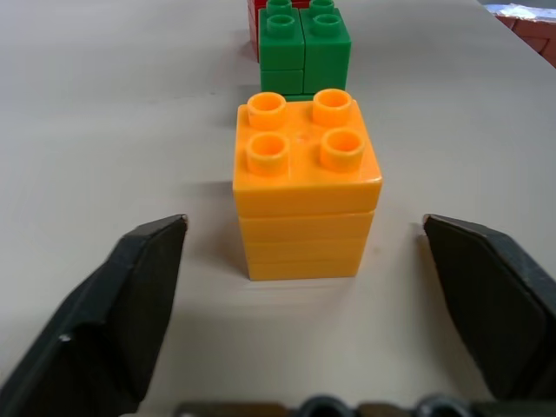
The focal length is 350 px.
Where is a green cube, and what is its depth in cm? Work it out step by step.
Location: (327, 36)
Edge pixels: (305, 47), (350, 45)
Size in pixels = √((350 - 305)² + (47 - 45)²) = 45 px
Real size ≈ 1.5 cm
Distance from the camera = focal length × real size / size in pixels = 350 × 1.5 / 45 = 11.7 cm
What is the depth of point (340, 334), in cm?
8.4
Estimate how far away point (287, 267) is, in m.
0.088
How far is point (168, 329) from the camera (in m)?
0.085
